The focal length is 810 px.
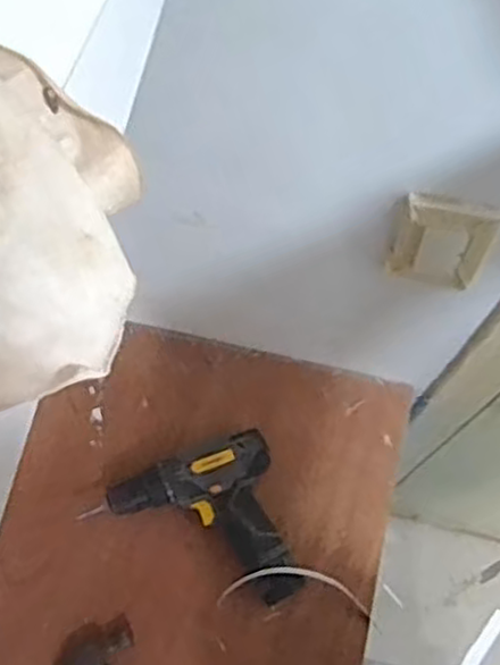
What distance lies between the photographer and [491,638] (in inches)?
68.72

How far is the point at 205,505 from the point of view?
0.896m

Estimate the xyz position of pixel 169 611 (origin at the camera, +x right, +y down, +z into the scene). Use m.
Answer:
(-0.091, 0.315, 0.878)

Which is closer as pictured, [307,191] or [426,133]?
[426,133]

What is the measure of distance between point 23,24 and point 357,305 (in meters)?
0.622

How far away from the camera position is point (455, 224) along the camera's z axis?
0.621 metres

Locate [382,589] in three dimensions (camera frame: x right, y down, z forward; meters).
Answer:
(0.286, 0.567, 1.739)

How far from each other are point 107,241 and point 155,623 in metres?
0.755

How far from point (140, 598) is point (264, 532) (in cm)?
15.8

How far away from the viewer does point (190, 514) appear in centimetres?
89.8

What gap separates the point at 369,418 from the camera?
0.963 meters

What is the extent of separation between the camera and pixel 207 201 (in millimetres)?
686

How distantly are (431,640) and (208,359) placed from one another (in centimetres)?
106.5

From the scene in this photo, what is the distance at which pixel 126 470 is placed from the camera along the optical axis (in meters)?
0.932

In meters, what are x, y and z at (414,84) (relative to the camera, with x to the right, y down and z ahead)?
(0.099, -0.149, 0.511)

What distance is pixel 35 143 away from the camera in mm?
202

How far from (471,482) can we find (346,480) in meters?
0.923

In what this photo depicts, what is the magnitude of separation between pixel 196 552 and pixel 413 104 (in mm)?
560

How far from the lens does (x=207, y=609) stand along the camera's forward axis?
882 millimetres
